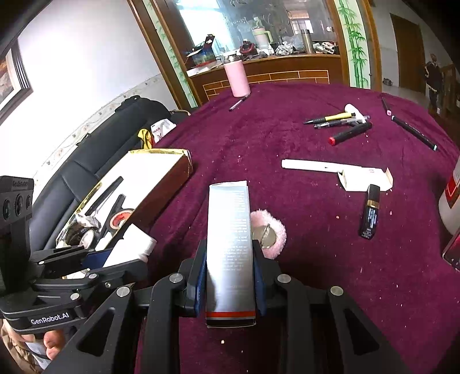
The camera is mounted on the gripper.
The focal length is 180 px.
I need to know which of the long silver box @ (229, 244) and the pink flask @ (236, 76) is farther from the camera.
The pink flask.
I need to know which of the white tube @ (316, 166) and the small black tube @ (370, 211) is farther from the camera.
The white tube.
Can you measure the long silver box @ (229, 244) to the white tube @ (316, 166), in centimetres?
19.8cm.
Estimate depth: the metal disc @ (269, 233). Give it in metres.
0.169m.
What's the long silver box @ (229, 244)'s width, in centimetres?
2.7cm.
